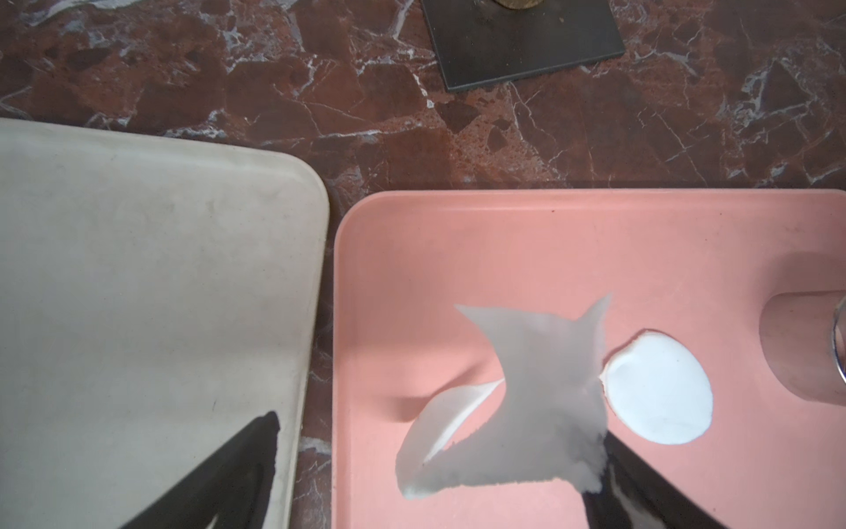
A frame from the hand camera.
If one sentence says the round white dumpling wrapper is not left of centre and another says the round white dumpling wrapper is not right of centre, which sentence is correct, the first or the second?
the first

Is a small leftward camera yaw a good way to centre the round white dumpling wrapper?
no

